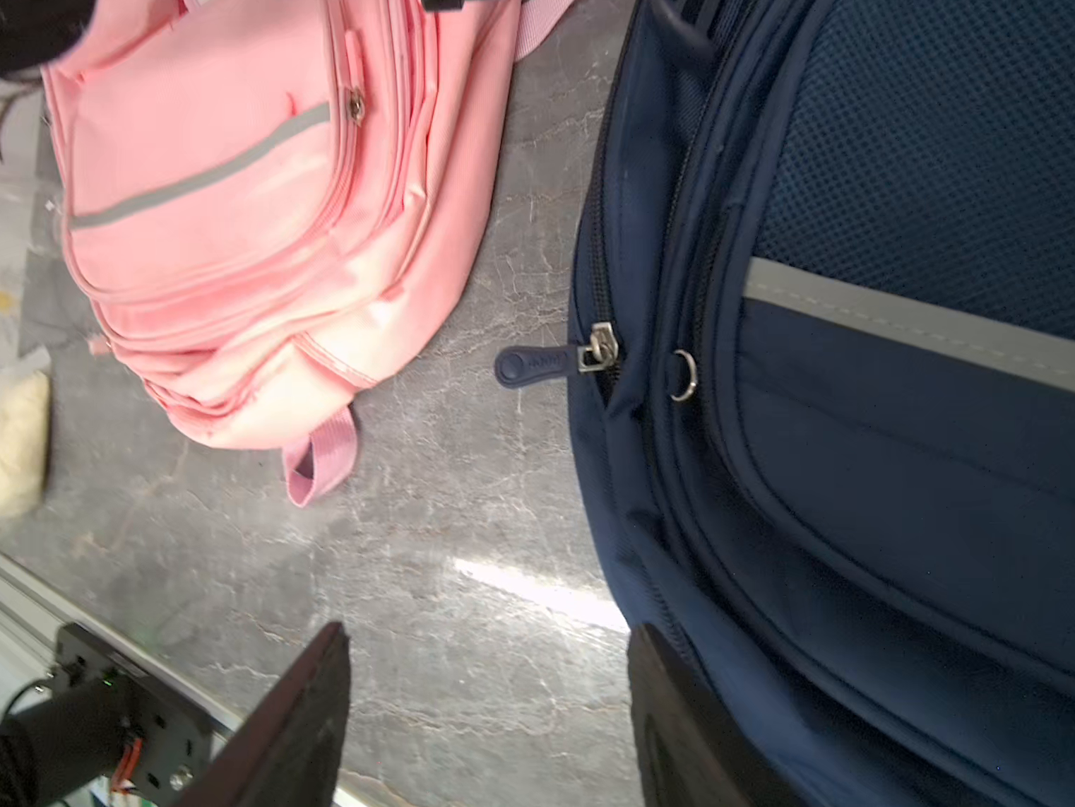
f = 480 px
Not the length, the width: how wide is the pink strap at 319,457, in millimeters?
30

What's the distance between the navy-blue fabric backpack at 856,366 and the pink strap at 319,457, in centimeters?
23.3

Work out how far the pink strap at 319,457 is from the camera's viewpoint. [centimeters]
25.9

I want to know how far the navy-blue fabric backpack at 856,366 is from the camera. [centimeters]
13.4

